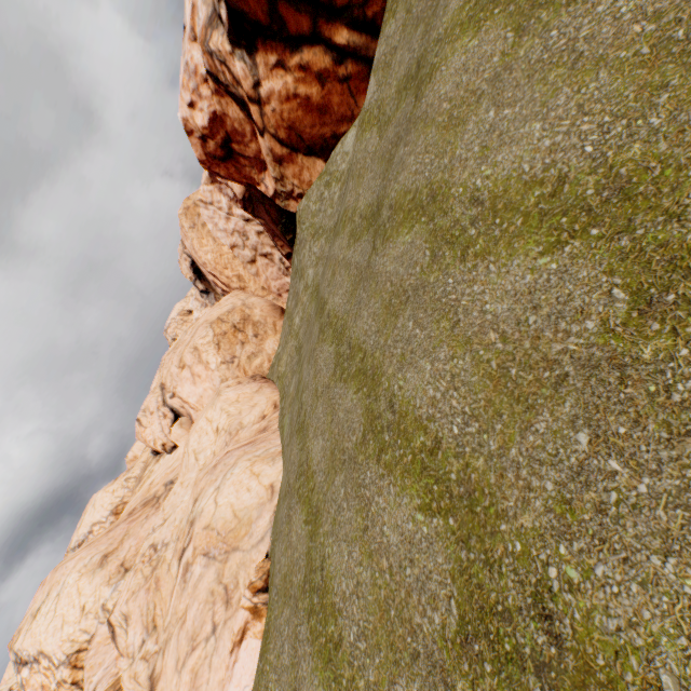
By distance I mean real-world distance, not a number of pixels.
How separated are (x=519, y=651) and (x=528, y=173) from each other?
4.52 metres

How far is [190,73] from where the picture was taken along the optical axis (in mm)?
22906

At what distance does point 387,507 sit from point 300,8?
68.8 feet

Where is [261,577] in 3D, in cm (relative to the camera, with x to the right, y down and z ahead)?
(-228, 632, 943)

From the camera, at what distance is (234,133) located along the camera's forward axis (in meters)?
24.6

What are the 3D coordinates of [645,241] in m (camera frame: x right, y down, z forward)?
(2.26, -0.79, 2.61)

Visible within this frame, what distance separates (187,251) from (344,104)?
228 ft

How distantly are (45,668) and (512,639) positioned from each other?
33.0 meters

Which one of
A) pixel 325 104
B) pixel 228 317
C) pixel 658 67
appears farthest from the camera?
pixel 228 317

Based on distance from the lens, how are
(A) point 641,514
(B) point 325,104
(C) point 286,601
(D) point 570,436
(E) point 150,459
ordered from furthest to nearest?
(E) point 150,459
(B) point 325,104
(C) point 286,601
(D) point 570,436
(A) point 641,514

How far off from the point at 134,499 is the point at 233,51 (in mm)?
37603

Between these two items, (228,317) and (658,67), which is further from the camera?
(228,317)

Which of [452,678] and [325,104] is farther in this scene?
[325,104]

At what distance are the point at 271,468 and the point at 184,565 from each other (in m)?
4.70

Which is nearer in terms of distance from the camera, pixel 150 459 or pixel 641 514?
pixel 641 514

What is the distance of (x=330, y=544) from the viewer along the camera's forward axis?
5781 millimetres

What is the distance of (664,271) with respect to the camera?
2.41m

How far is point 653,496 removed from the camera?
6.87 feet

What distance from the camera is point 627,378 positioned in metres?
2.43

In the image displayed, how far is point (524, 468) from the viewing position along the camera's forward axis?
9.82 ft

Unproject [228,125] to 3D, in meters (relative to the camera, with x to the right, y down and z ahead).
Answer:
(-8.22, -15.41, 24.23)

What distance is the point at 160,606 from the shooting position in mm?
13133

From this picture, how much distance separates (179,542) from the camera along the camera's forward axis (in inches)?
564
